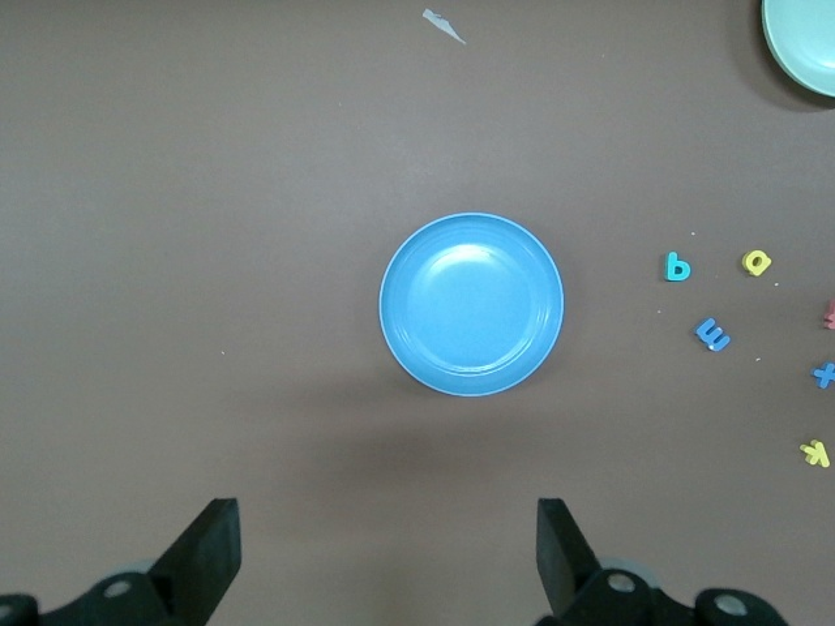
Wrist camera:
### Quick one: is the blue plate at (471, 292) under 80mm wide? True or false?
False

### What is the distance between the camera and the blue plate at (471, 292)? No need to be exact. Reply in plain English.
The blue plate at (471, 292) is at a depth of 56cm.

